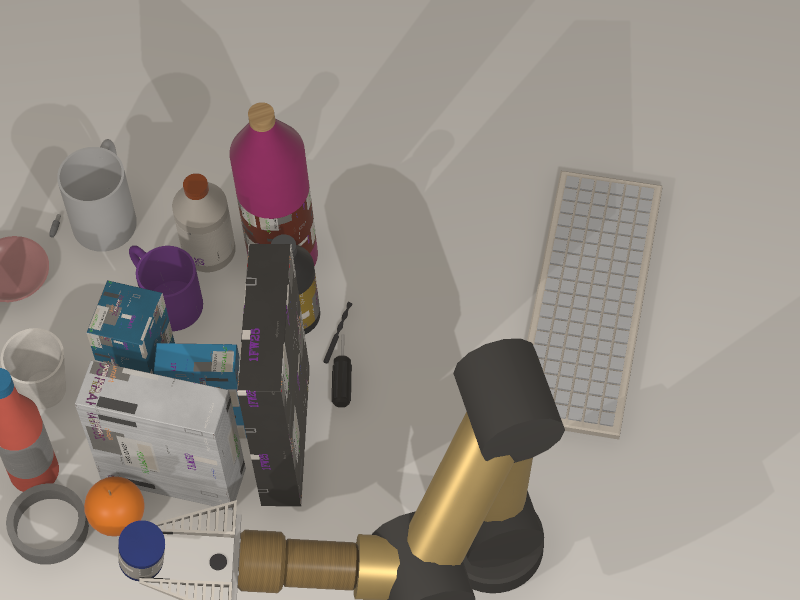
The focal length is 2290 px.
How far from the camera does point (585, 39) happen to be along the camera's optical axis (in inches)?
119.12

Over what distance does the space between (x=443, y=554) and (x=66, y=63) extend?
992 millimetres

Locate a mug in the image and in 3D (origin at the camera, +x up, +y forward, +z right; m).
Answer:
(97,197), at (0.131, 2.923, -0.385)

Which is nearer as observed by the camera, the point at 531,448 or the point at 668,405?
the point at 531,448

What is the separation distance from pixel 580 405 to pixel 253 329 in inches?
18.05

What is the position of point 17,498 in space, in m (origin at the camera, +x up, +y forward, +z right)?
(-0.233, 2.694, -0.449)

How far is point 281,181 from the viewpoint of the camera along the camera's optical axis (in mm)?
2657

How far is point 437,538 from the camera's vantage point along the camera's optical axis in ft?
7.836

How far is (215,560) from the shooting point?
2670mm

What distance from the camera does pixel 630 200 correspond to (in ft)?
9.442

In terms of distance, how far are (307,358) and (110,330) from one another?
0.272 meters

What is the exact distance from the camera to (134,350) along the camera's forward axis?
2.607 metres

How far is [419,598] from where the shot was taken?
2.383 m

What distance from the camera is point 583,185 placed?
2892mm

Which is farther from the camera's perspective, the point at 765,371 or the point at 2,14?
the point at 2,14

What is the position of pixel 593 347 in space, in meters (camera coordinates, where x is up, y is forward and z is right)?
(-0.057, 2.775, 0.234)

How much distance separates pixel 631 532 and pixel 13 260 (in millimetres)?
847

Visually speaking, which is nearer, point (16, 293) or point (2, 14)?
point (16, 293)
